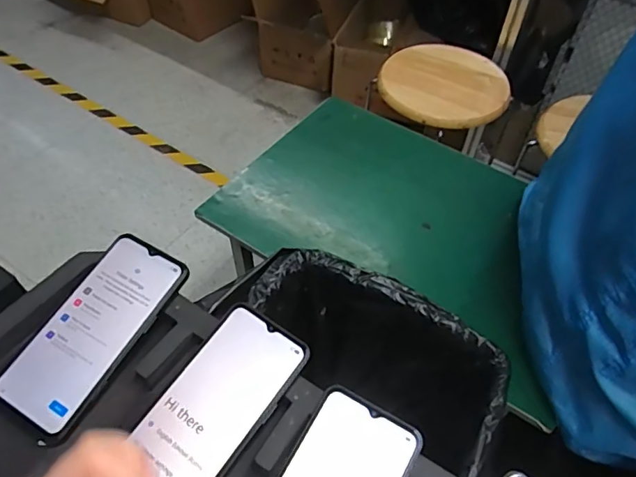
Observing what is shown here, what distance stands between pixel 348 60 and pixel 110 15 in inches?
42.78

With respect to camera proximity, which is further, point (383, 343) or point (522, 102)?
point (522, 102)

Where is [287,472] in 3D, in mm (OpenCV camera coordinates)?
(-21, 158, 336)

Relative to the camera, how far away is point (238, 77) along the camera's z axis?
6.205 ft

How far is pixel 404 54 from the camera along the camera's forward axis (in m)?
1.226

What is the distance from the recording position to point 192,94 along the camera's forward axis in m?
1.848

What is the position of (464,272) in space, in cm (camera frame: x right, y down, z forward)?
(22.2, 5.1, 76.2)

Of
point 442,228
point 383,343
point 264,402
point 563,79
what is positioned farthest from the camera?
point 563,79

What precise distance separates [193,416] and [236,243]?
458 mm

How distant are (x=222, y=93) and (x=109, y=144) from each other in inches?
17.15

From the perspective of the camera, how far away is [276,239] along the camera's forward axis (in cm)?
80.7

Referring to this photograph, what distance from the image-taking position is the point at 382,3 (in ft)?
5.736

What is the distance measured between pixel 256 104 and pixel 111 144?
0.505 meters

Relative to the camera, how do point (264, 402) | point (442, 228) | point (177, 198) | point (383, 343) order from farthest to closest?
point (177, 198)
point (442, 228)
point (383, 343)
point (264, 402)

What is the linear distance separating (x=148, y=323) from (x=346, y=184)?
0.542 meters

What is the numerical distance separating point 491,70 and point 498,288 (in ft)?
2.302

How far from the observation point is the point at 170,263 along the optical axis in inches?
16.54

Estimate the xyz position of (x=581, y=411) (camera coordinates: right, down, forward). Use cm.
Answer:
(29.8, 19.6, 56.3)

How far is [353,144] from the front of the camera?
94.3 centimetres

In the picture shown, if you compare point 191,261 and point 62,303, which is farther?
point 191,261

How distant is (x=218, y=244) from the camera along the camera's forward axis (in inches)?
55.46

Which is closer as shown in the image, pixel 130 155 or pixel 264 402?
pixel 264 402

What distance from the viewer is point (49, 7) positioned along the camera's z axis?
6.878 feet
